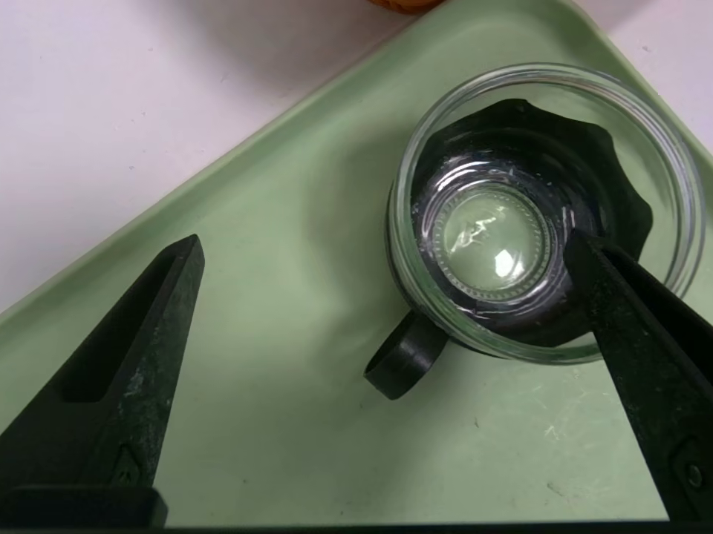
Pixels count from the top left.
<question>Along the viewing direction, how far away is the black handle at (405, 356), in cm? Leave out the unit.</question>
<answer>13.2</answer>
<question>Along the viewing direction, how far away is the point at (449, 317), in cm? Leave out the unit.</question>
<answer>11.9</answer>
<question>Along the viewing direction, how far away is the point at (436, 247), in cm? Leave out the unit.</question>
<answer>15.1</answer>
<question>Along the viewing direction, how far away is the point at (214, 157), in cm? Leave out the unit.</question>
<answer>17.3</answer>
